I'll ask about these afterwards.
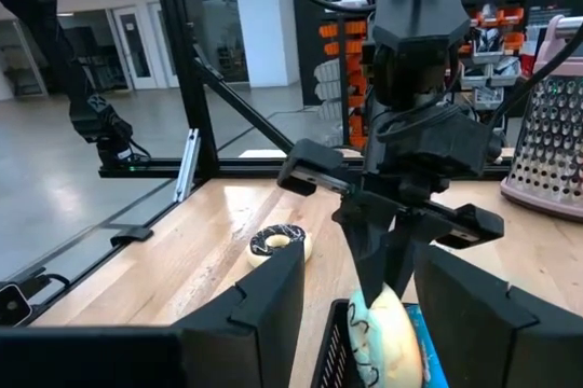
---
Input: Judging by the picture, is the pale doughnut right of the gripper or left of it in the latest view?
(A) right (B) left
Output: (A) right
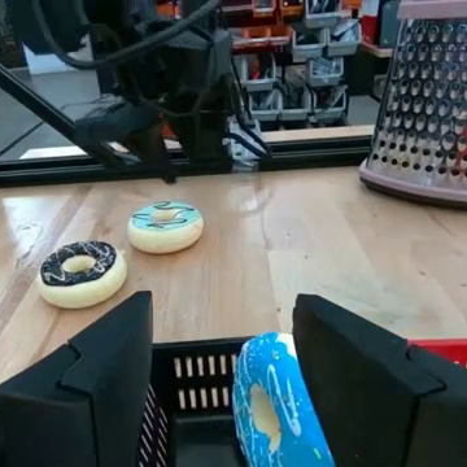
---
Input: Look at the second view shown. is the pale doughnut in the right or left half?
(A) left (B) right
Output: (A) left
